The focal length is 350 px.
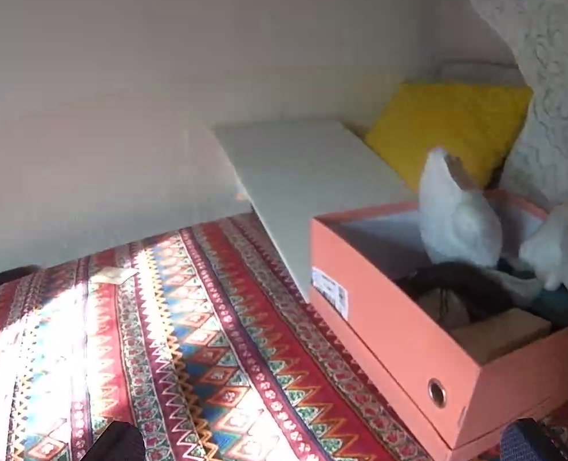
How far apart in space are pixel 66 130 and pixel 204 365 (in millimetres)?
662

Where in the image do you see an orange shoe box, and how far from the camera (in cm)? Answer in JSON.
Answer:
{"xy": [446, 362], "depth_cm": 26.4}

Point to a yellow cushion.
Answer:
(446, 130)

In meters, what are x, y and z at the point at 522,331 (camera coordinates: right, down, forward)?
(0.237, 0.094, 0.320)

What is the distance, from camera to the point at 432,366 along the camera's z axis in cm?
28.4

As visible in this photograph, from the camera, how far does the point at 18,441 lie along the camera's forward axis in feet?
1.06

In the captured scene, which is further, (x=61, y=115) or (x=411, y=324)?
(x=61, y=115)

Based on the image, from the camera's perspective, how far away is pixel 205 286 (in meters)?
0.61

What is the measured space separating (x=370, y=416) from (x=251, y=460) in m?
0.13

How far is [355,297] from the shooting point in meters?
0.40

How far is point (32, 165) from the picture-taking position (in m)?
0.76

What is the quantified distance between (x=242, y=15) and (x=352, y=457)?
91.1 cm

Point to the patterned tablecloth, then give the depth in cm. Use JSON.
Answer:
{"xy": [235, 425], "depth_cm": 34.6}

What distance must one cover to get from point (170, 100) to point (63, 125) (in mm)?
260

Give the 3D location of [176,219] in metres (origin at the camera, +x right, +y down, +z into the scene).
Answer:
(-0.274, -0.033, 0.954)

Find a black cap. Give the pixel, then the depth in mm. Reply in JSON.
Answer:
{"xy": [458, 282], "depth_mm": 375}

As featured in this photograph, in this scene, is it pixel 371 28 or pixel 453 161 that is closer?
pixel 453 161

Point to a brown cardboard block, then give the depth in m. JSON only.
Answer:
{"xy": [504, 330], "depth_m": 0.325}

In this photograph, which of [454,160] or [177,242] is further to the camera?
[177,242]

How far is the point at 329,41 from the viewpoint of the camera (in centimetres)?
91.9

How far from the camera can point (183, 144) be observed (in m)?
0.90

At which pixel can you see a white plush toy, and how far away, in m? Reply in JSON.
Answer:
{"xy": [461, 213], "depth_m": 0.378}

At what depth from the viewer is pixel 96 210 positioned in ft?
2.83
